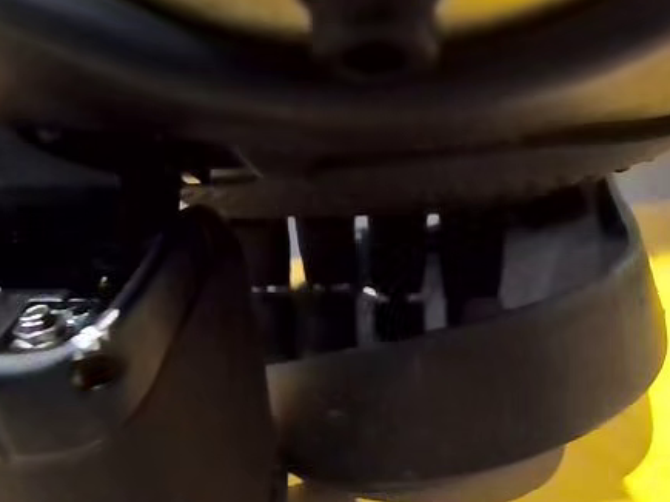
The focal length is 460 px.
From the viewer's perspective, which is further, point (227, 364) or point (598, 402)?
point (598, 402)

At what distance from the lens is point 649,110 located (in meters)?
0.062

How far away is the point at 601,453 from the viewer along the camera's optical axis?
0.117 metres

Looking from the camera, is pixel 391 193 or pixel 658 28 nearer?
pixel 658 28

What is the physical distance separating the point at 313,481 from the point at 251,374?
0.041 meters

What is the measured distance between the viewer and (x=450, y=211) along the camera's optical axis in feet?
0.302

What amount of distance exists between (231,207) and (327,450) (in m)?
0.054

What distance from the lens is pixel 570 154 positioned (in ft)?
0.219

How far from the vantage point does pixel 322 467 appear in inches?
3.71

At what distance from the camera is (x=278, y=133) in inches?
2.27

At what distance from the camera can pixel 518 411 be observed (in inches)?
3.71

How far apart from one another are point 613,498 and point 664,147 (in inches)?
3.20

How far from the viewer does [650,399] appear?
132 mm

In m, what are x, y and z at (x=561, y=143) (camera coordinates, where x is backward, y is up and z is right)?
(-0.064, 0.014, 0.030)

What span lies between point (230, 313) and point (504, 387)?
60mm

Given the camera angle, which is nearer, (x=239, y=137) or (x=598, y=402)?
(x=239, y=137)

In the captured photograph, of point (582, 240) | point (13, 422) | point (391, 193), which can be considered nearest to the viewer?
point (13, 422)

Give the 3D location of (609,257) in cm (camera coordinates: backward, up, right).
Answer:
(-10.0, -0.2, 5.8)

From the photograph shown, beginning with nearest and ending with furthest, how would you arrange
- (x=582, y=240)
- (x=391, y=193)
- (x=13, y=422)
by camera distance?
1. (x=13, y=422)
2. (x=391, y=193)
3. (x=582, y=240)

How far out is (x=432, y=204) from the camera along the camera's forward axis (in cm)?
8.0

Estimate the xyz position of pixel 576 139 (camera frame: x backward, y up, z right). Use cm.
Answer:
(-6.4, 1.5, 3.2)

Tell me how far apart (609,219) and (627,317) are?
0.022 m

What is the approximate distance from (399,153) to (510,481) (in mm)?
86
